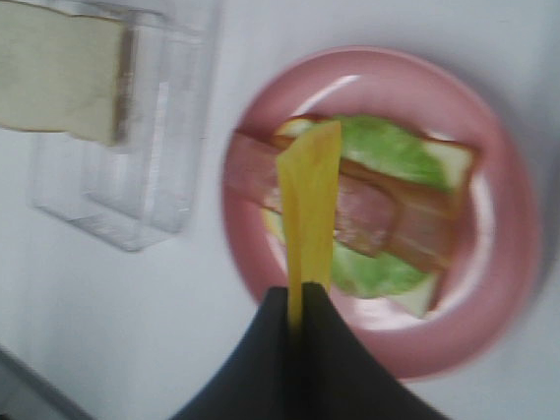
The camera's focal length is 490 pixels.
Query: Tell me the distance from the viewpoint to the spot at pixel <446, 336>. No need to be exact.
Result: approximately 31 centimeters
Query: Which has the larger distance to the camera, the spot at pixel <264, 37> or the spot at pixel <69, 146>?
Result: the spot at pixel <69, 146>
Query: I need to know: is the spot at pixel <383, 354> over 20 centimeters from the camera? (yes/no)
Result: yes
